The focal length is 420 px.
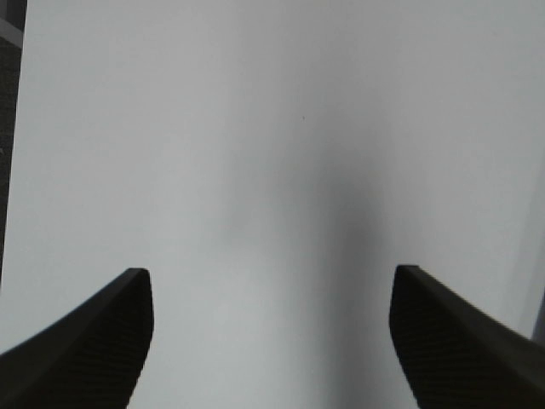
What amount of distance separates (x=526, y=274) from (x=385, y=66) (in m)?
0.21

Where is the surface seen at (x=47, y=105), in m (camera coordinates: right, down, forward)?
(-0.182, -0.066, 0.345)

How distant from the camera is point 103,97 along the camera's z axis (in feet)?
1.13

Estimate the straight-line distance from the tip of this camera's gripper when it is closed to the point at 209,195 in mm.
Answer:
233

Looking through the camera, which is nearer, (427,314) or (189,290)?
(427,314)

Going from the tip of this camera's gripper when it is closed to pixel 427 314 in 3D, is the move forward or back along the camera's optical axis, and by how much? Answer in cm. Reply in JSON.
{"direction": "back", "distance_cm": 2.3}

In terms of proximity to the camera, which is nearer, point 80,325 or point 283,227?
point 80,325

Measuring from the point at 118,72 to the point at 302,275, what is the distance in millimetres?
225

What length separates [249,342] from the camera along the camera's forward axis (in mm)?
350

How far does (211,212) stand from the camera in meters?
0.35

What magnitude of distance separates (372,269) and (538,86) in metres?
0.20

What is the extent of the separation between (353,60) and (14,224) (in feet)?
1.01

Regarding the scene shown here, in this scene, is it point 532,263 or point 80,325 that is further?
point 532,263

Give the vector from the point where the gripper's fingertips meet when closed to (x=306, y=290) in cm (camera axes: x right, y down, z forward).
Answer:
(2.9, 5.5, 22.9)

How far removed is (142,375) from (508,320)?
0.31 meters

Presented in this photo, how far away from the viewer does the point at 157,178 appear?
34.7 cm

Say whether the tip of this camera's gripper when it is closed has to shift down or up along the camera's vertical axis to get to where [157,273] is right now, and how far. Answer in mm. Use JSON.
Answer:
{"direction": "down", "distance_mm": 40}

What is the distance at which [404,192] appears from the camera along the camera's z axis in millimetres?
348

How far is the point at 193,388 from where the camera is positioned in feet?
1.15

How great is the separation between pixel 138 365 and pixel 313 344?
0.27 meters

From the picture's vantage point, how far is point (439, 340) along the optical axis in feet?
0.30

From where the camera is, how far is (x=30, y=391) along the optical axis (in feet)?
0.21

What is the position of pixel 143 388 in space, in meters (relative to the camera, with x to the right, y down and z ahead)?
(-0.105, 0.167, 0.350)

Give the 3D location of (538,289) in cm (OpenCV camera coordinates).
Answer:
(22.1, 8.5, 35.0)

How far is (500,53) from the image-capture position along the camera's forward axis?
345 millimetres
